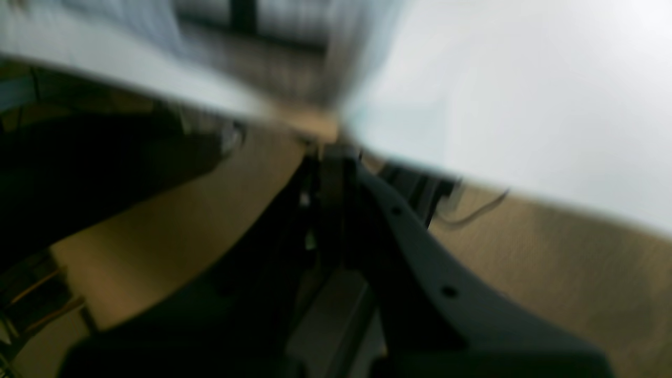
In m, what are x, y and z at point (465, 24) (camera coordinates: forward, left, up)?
(0.081, -0.037, 0.047)

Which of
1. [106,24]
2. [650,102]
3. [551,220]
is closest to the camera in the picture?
[650,102]

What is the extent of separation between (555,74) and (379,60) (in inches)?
1.95

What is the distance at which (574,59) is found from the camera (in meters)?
0.075

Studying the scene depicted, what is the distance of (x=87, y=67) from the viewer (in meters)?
0.155

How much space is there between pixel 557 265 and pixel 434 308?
1018 millimetres

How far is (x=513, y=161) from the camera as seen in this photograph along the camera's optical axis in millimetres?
91

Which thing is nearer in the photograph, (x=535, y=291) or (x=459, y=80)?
(x=459, y=80)

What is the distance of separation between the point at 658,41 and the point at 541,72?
0.079 ft

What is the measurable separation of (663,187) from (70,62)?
0.863 feet

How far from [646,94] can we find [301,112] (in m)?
0.102

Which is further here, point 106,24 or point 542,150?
point 106,24

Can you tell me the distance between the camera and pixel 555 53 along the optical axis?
7.6 cm

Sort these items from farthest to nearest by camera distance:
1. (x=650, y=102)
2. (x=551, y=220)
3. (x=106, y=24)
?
(x=551, y=220) > (x=106, y=24) > (x=650, y=102)

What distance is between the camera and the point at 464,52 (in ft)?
0.276

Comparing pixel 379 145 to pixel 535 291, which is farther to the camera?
pixel 535 291

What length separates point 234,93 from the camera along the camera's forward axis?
122 mm

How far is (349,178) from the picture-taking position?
9.3 cm

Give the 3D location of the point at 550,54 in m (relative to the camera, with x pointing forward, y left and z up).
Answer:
(0.077, -0.058, 0.036)

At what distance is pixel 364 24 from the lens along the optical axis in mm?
91

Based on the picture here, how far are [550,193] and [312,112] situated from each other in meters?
0.085

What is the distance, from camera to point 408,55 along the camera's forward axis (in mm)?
90

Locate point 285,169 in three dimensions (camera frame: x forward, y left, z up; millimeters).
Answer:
(1109, 195, 77)
